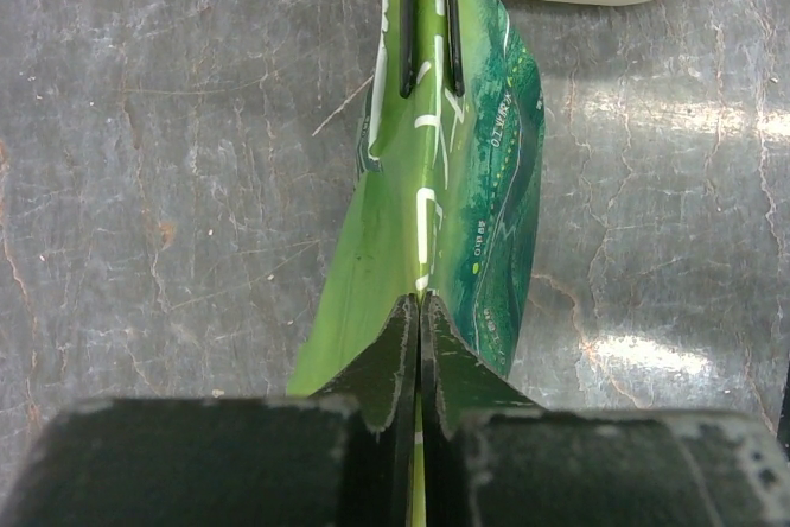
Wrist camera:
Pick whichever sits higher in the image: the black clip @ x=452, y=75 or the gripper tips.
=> the black clip @ x=452, y=75
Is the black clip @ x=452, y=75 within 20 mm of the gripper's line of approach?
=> nope
